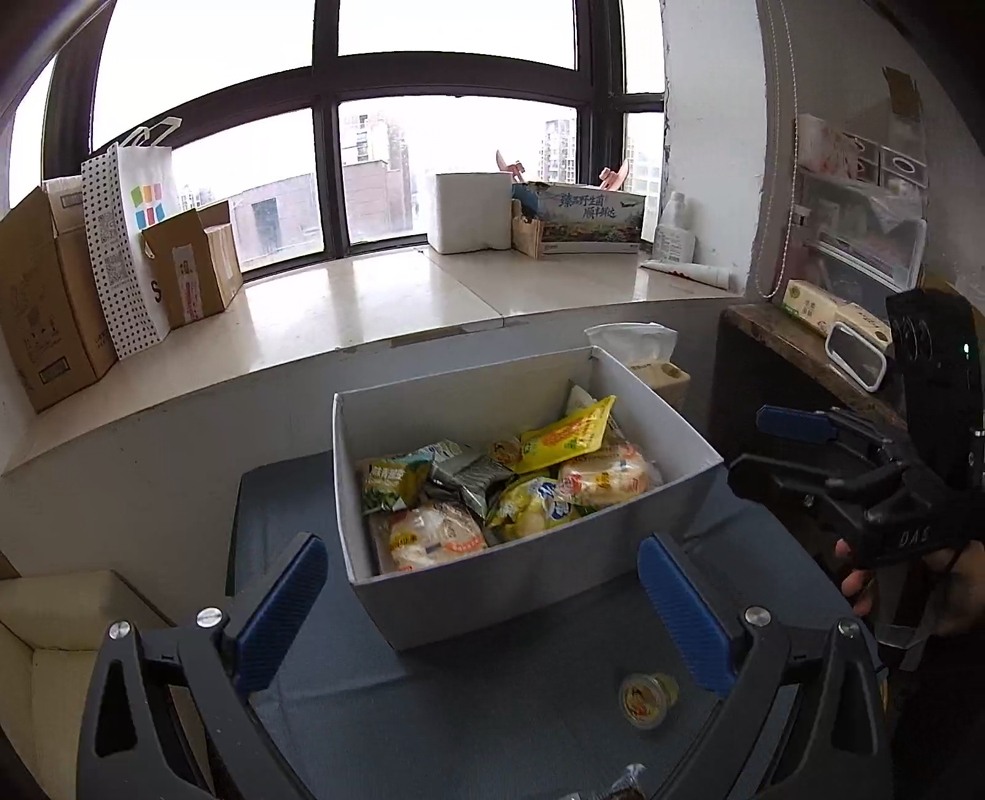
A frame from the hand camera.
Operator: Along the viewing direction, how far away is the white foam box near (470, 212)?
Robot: 0.693 meters.
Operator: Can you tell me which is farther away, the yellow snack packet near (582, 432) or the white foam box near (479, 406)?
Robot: The white foam box.
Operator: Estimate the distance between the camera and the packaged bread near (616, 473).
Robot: 0.302 meters.
